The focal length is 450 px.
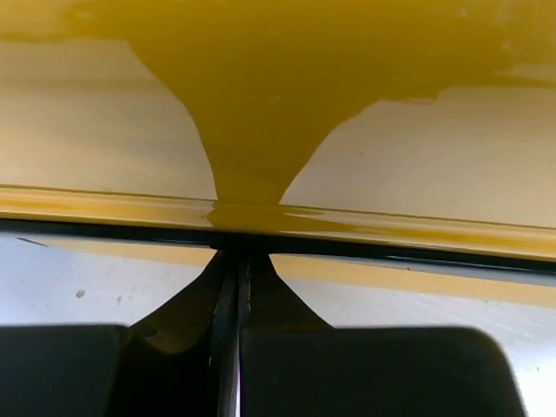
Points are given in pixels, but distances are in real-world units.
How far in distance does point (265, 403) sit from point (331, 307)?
8.55 inches

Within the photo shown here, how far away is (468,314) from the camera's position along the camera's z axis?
0.235 metres

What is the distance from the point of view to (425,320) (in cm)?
23.8

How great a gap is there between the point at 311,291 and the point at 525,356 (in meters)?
0.110

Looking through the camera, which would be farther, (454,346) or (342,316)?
(342,316)

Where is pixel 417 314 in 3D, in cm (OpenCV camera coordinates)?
(7.2, 5.5, 23.7)

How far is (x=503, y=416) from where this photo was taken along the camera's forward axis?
0.101 feet

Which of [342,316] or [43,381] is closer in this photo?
[43,381]

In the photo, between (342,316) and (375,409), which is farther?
(342,316)

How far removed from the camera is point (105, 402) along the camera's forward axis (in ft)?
0.101

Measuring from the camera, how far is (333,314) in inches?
9.49

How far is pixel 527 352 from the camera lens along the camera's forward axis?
0.754 ft

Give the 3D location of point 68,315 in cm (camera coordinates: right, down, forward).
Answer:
(-12.0, 6.1, 25.3)

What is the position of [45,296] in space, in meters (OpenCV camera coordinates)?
(-0.136, 0.051, 0.258)

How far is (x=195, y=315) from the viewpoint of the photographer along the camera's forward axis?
0.274ft

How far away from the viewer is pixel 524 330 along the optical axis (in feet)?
0.762

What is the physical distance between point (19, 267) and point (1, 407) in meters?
0.272

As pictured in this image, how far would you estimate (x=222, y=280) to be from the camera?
0.340ft

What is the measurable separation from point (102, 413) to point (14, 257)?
28.0cm

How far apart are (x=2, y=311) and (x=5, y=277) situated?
2.0 centimetres

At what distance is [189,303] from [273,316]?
18mm
